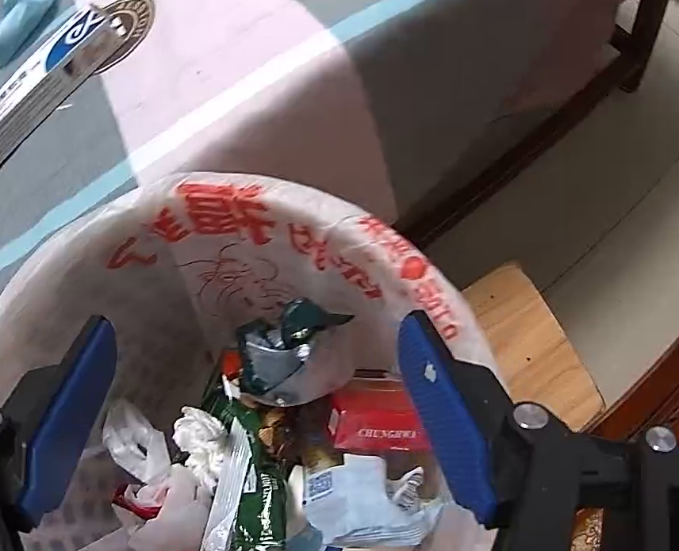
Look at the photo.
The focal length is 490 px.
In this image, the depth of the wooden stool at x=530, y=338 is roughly 41.8 centimetres.
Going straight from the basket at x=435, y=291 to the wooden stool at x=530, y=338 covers 28.2 centimetres.
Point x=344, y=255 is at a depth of 20.8 centimetres.
